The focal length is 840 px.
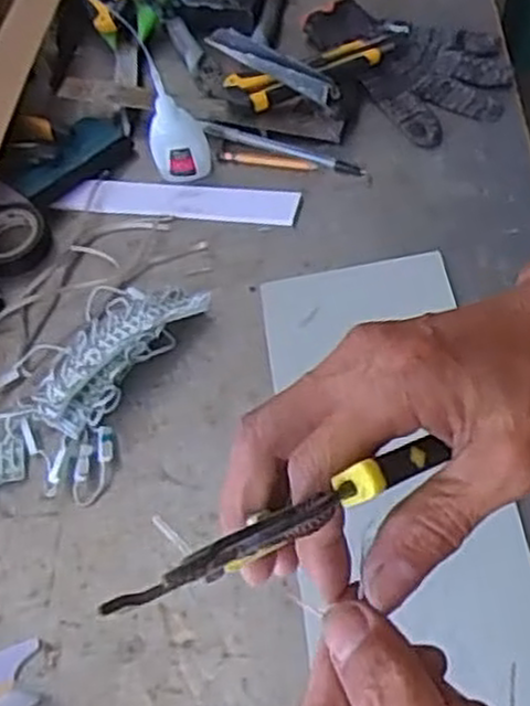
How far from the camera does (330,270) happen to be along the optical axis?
623 mm

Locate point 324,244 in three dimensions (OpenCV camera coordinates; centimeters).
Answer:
(4.5, -8.4, 63.6)

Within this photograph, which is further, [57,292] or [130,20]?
[130,20]

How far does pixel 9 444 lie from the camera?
0.589 meters

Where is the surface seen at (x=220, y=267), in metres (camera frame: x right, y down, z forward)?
(-0.034, -0.067, 0.645)

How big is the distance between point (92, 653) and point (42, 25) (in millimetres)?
552

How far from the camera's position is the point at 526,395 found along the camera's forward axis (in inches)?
10.71

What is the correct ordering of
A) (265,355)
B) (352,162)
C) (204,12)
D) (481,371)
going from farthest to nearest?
(204,12) → (352,162) → (265,355) → (481,371)

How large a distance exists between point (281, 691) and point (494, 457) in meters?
0.279

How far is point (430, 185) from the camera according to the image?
2.134ft

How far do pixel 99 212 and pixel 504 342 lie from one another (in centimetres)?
47.8

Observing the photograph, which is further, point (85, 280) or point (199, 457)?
point (85, 280)

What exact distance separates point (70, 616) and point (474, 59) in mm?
540

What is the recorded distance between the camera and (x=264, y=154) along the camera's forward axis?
2.260 feet

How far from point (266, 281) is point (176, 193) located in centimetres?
12.0

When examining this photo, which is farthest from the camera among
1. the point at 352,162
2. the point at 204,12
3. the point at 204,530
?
the point at 204,12

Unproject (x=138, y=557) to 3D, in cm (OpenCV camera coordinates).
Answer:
(-7.7, 12.4, 54.8)

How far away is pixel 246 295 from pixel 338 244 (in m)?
0.080

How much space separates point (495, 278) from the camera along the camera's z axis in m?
0.603

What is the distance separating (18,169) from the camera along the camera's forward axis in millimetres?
700

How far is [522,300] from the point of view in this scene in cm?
29.7

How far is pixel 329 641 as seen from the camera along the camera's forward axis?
10.99 inches
